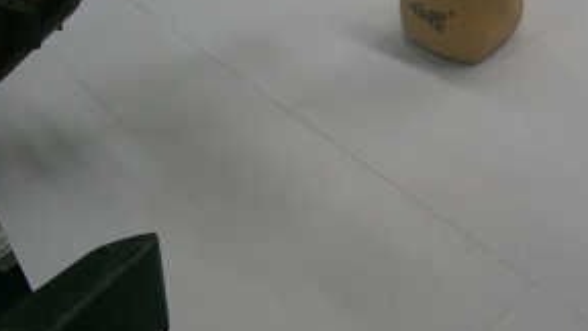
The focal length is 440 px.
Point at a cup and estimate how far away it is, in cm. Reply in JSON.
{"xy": [462, 17], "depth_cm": 27.8}
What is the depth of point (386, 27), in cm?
35.0
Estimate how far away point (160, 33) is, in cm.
41.1
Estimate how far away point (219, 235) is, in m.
0.27
